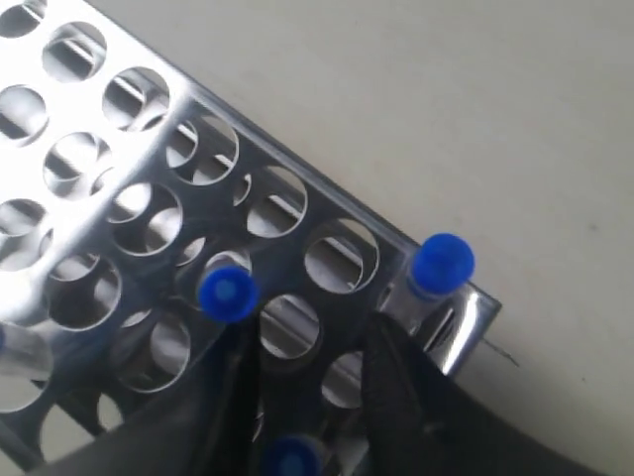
Q1. Taking depth into account, what's the distance between point (102,175) and the top plate at (249,139)? Report lengths in mm. Tell me briefly.
A1. I'd say 45 millimeters.

Q2. In terms of distance from the camera, by what margin does point (233,67) exceed point (102,175)? Report lengths in mm. Tell me briefly.
A2. Point (233,67) sits 102 millimeters further back.

Q3. Estimate how far from the lens point (474,336) is. Report lengths in mm. Tell me briefly.
A3. Roughly 133 millimeters.

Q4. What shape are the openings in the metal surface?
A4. The openings are round.

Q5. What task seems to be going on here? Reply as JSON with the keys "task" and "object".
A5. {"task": "picking up or placing tubes in a rack", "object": "blue-capped tube"}

Q6. So is the top plate at (249,139) further from the camera than 310 millimeters, would you say?
A6. no

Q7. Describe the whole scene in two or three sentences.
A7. A shiny metal rack with rows of holes sits on a pale, plain surface. A few clear tubes with blue caps stand in it, while many of the holes are empty. Dark, blurry gripper fingers reach in from the bottom of the view.

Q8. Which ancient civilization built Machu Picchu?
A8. Machu Picchu was built by the Inca civilization.

